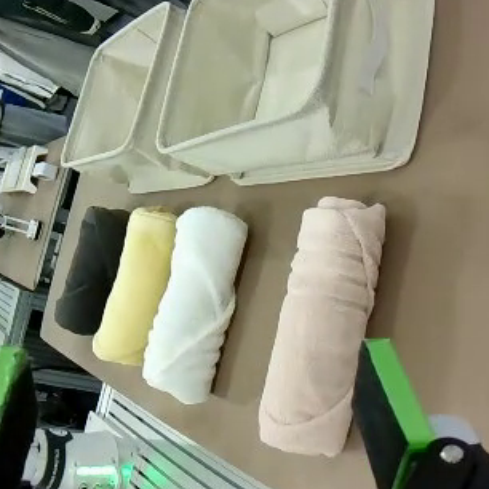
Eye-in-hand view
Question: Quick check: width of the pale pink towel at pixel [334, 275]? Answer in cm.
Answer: 7.0 centimetres

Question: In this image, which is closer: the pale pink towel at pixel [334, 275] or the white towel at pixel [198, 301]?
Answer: The pale pink towel

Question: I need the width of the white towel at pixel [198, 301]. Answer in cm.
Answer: 7.8 centimetres

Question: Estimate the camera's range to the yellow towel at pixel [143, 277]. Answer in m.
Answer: 0.752 metres

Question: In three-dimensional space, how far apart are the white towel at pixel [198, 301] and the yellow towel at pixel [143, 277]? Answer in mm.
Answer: 156 millimetres

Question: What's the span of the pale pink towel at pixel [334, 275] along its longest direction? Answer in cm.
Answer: 20.9 centimetres

